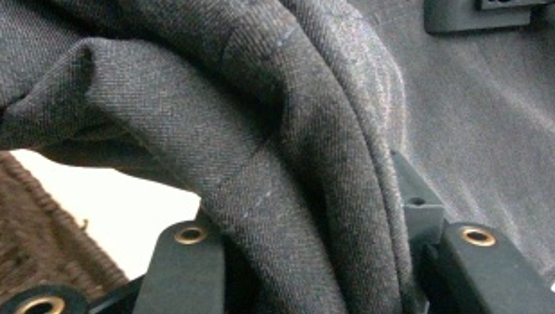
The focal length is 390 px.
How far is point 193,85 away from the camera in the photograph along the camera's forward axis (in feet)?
0.239

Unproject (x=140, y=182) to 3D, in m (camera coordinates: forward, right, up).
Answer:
(0.383, -0.134, -0.025)

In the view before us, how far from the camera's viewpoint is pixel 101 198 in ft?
1.172

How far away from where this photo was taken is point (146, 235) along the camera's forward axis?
1.128 feet

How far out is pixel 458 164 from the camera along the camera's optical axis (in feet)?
0.564

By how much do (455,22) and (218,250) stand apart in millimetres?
141

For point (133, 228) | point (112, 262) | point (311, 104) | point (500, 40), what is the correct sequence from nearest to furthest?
point (311, 104) < point (500, 40) < point (112, 262) < point (133, 228)

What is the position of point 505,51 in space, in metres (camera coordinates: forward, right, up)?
(0.169, 0.099, 0.046)

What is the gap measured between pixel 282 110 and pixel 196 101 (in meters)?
0.016

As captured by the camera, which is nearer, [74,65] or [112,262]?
[74,65]

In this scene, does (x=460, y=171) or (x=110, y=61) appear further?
(x=460, y=171)

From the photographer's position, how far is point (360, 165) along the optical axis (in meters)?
0.069

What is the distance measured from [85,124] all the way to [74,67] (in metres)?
0.012

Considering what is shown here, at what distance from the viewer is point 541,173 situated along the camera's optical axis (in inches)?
6.94

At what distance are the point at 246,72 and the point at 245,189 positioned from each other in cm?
2.1

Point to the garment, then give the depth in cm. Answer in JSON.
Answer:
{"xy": [290, 169], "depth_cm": 7.4}

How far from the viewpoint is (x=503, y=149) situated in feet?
0.575

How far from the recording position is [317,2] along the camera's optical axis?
2.72 inches
